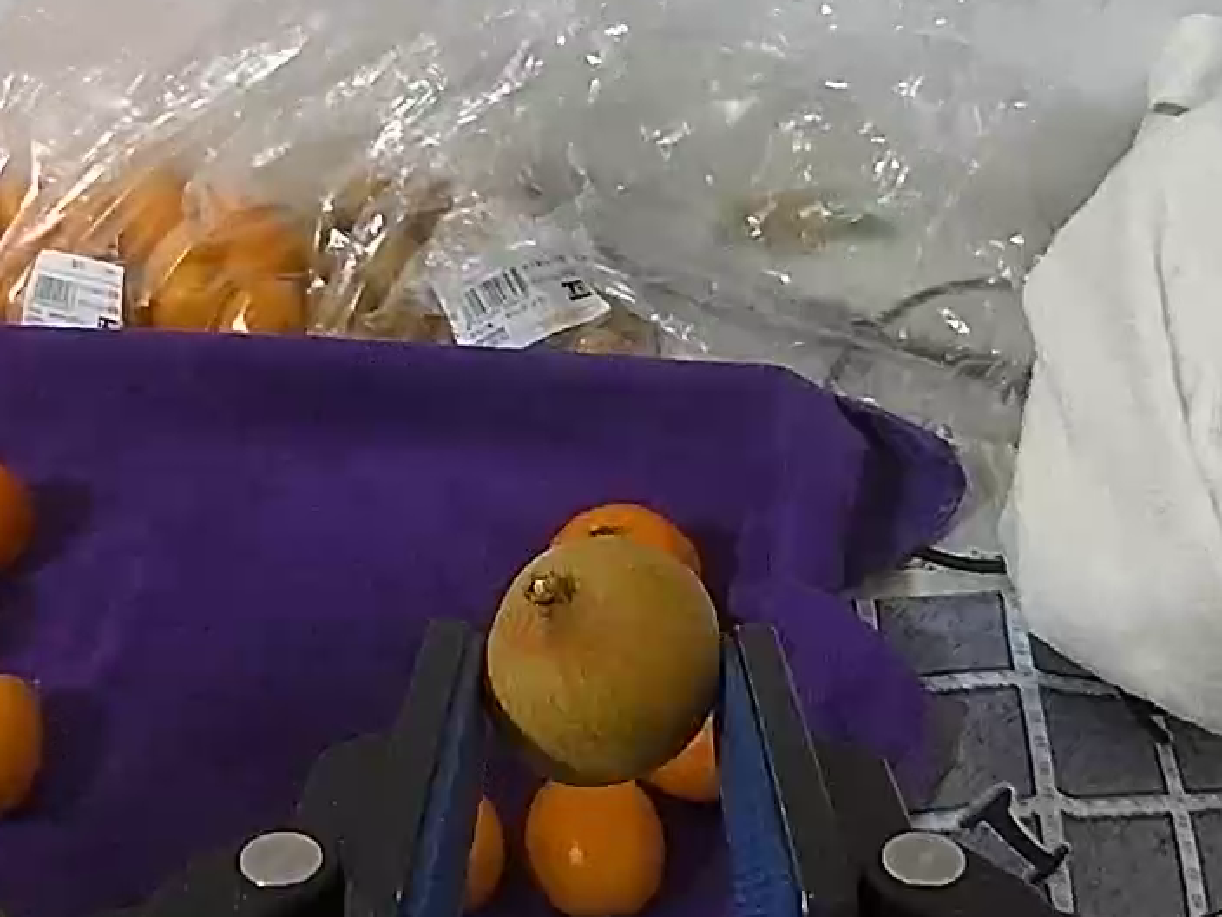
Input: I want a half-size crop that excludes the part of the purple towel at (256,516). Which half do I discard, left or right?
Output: left
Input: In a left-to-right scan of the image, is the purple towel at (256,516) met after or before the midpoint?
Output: before
